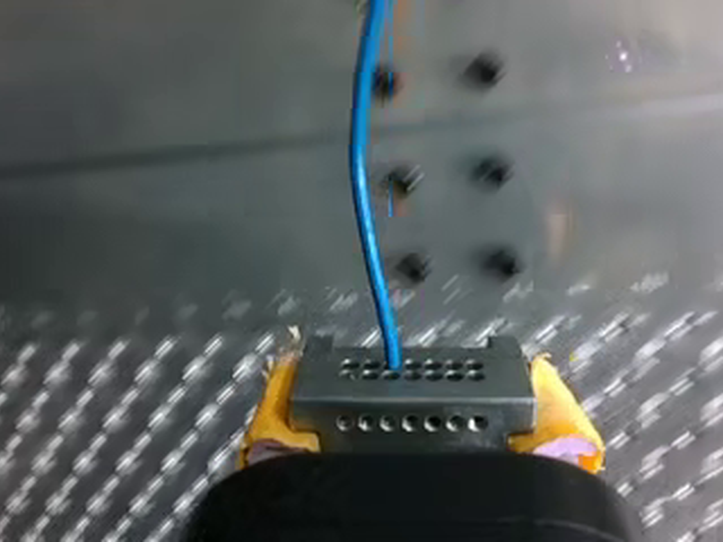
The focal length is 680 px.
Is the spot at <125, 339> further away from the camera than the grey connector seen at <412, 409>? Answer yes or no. yes
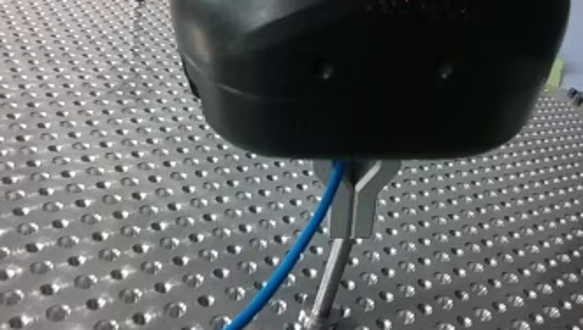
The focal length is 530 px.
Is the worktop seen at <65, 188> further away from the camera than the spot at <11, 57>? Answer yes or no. no
